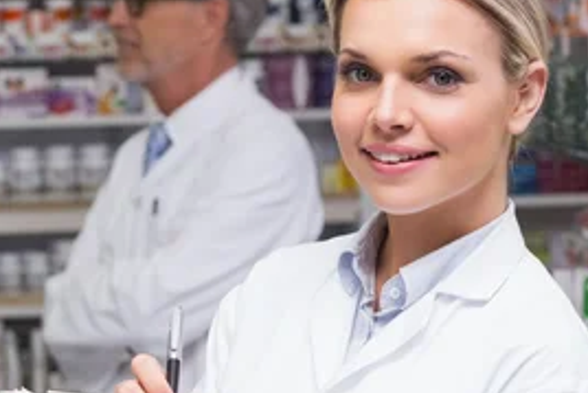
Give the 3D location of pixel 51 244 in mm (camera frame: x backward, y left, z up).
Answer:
(-6315, 819, -162)

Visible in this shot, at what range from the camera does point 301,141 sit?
153 inches

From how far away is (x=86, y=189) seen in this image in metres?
6.13

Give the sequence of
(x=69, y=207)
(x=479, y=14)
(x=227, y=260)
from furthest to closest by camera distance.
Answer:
(x=69, y=207)
(x=227, y=260)
(x=479, y=14)

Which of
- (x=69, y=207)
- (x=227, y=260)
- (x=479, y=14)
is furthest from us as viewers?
(x=69, y=207)

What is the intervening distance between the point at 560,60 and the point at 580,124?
0.76ft

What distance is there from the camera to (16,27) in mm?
6073

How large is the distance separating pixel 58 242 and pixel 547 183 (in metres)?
1.65

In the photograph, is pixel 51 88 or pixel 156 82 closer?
pixel 156 82

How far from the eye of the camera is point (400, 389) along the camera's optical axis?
170 centimetres

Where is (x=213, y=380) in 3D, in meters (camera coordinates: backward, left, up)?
(-1.96, 0.08, -0.19)

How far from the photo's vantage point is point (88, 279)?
376 cm

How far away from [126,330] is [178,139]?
1.43 ft

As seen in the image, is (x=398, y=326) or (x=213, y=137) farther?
(x=213, y=137)

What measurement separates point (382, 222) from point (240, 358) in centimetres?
20

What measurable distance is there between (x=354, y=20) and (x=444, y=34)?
0.09 metres

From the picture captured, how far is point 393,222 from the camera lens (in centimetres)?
185

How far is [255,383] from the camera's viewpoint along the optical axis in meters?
1.85

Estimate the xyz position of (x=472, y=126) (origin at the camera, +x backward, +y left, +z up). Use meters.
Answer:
(-1.71, -0.16, 0.06)

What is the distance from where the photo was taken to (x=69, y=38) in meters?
6.06

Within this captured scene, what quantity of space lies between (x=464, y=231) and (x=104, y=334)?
1984mm

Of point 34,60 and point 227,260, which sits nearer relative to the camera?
point 227,260

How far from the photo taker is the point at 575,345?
1.70 meters
